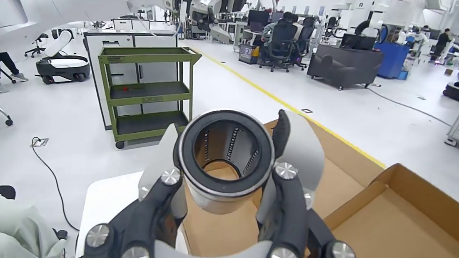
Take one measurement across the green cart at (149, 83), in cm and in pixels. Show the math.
Physical span ≈ 71.0 cm
Endpoints: (149, 48), (149, 137)
Span in pixels = 137 - 48 = 89 px
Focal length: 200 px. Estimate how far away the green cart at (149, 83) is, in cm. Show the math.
Distance from the camera = focal length * physical span / span in pixels = 200 * 71.0 / 89 = 159.6 cm
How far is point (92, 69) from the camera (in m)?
1.604
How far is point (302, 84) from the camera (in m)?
3.207
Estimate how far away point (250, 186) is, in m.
0.093
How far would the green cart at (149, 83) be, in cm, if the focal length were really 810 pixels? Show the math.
Distance from the camera = focal length * physical span / span in pixels = 810 * 71.0 / 89 = 646.2 cm
